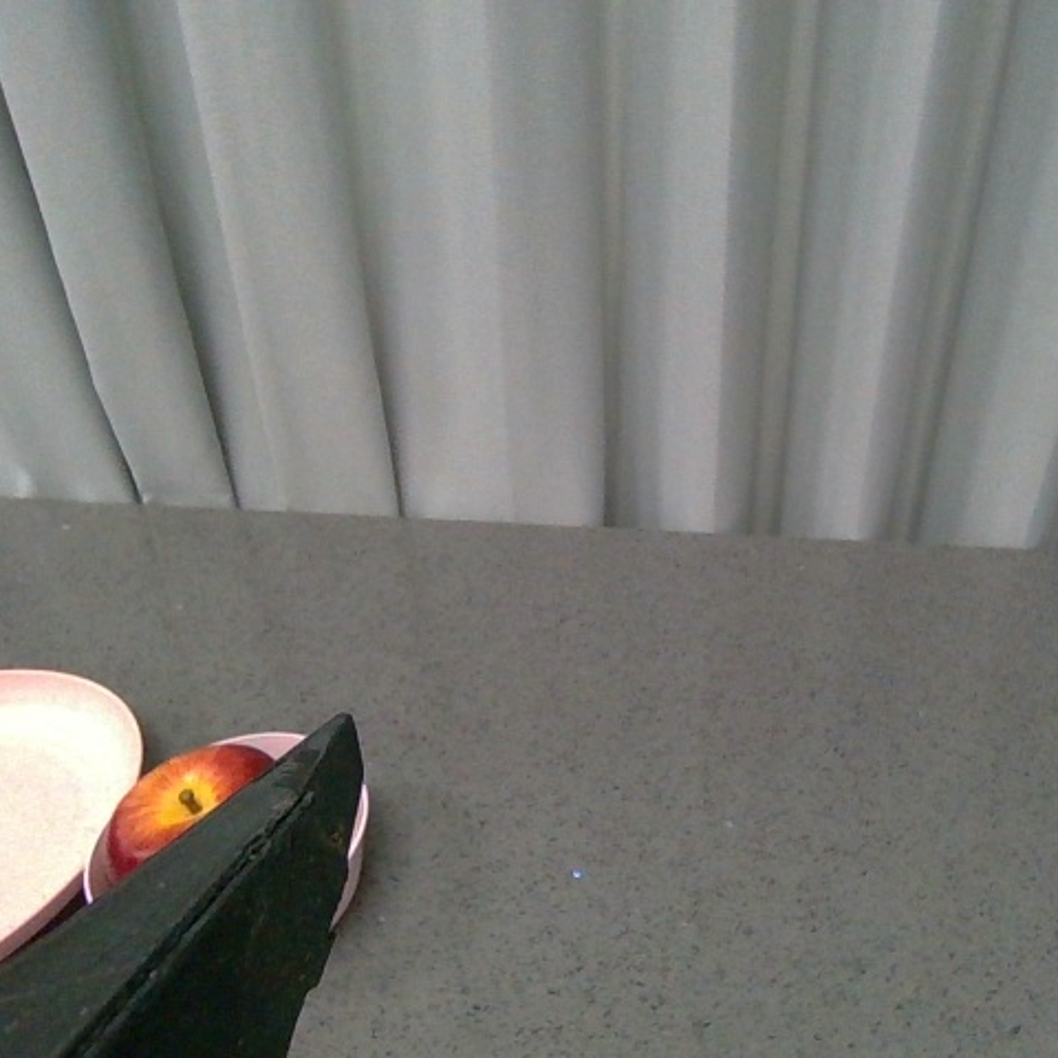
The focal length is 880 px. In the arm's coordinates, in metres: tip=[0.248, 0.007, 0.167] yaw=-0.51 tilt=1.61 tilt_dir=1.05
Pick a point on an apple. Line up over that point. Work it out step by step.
Apple: at (186, 801)
Going straight down, the gripper lands: below the picture
Error right in the picture: about -0.199 m
Error up in the picture: about 0.196 m
Picture right, in the arm's axes = (cos(yaw), sin(yaw)) = (cos(-0.51), sin(-0.51)) = (0.873, -0.488)
Picture up, in the arm's axes = (-sin(yaw), cos(yaw)) = (0.488, 0.873)
Move = error right * picture right + error up * picture up = -0.199 * (0.873, -0.488) + 0.196 * (0.488, 0.873) = (-0.078, 0.268) m
Goal = tip + move = (0.248, 0.007) + (-0.078, 0.268) = (0.170, 0.275) m
Distance to move = sqrt((-0.078)^2 + 0.268^2) = 0.279 m
Lined up to begin with (within 0.02 m)? 0.279 >= 0.02, so no
